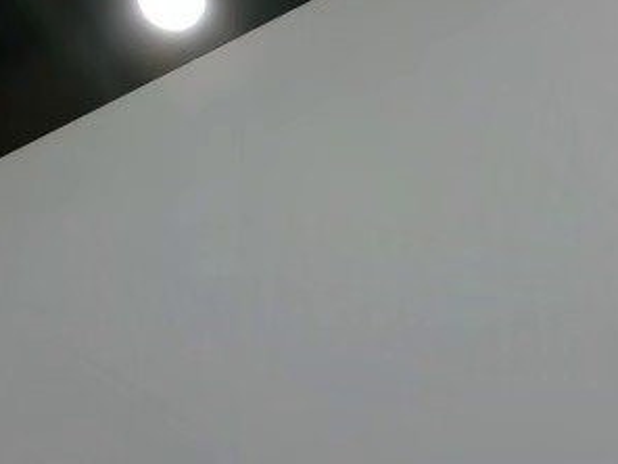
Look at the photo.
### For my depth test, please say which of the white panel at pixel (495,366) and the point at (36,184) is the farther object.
the point at (36,184)

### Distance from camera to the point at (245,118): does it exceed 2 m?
nope

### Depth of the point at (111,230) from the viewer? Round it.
about 109 cm

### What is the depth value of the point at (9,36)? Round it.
about 386 cm

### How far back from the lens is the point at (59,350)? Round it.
about 97 cm

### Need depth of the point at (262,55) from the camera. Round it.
about 125 cm

